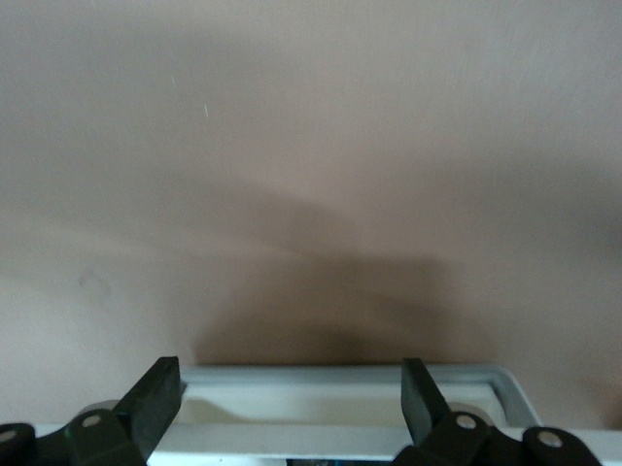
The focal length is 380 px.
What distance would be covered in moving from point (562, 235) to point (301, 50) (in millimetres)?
209

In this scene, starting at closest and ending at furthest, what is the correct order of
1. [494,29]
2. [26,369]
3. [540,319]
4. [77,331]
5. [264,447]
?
[264,447] < [494,29] < [540,319] < [77,331] < [26,369]

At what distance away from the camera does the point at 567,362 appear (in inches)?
11.85

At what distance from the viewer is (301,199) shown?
0.257m

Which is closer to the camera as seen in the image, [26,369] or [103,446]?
[103,446]

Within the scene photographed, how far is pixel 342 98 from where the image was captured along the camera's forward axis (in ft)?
0.743

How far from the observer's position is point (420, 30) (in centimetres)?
20.8

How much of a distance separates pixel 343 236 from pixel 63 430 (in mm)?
193

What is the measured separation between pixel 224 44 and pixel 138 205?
12.6 centimetres

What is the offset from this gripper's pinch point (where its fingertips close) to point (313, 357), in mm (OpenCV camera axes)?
(10, 40, 155)

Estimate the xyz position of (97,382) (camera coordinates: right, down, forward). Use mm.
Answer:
(-205, 138, 354)

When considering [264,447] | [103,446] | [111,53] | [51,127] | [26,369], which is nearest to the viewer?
[103,446]

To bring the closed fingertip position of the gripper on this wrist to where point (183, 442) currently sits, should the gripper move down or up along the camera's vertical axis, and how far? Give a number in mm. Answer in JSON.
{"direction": "down", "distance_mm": 29}

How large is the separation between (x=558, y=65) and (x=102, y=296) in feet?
1.174

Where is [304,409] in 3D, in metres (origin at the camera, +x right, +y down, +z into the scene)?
(-0.008, 0.142, 0.309)

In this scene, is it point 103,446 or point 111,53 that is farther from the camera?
point 111,53

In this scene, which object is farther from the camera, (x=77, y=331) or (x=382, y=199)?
(x=77, y=331)

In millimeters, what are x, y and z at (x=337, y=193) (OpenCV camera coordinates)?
(16, -29, 253)

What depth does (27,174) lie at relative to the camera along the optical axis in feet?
0.869

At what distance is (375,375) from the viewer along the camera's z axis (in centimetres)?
30.8

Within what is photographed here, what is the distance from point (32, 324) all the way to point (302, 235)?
25.9 centimetres

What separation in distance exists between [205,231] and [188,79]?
0.338 ft

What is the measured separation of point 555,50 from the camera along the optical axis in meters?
0.207

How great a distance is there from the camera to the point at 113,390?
0.357m

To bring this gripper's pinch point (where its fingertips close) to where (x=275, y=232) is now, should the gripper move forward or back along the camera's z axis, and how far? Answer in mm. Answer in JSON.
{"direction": "forward", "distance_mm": 105}

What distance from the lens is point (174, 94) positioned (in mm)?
233

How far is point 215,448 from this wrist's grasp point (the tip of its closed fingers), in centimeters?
4.4
